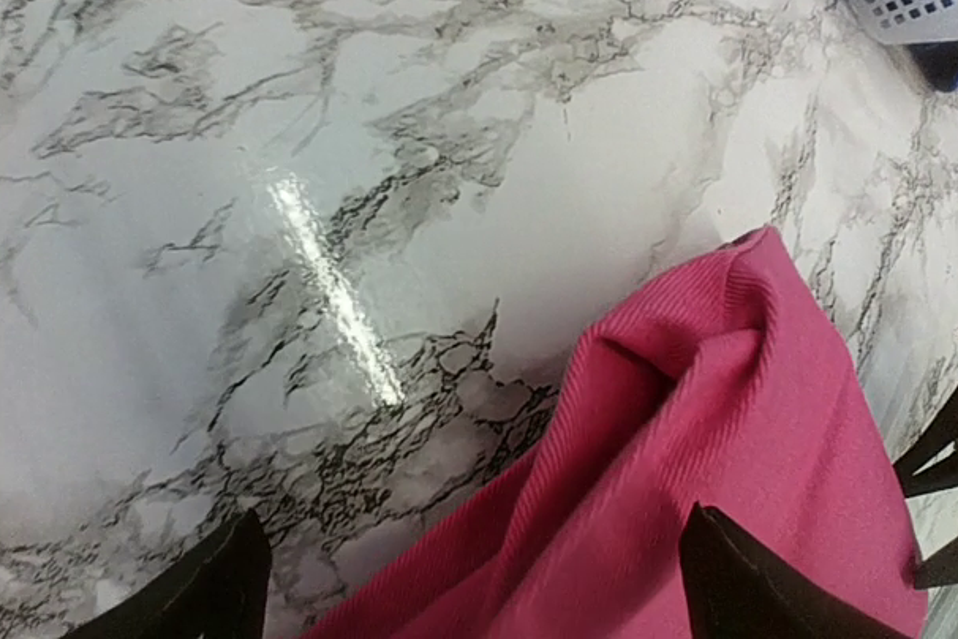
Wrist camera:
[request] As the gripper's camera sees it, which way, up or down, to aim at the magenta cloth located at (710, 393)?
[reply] Up.
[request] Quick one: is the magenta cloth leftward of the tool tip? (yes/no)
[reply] No.
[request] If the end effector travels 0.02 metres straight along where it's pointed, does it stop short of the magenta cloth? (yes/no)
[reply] Yes.
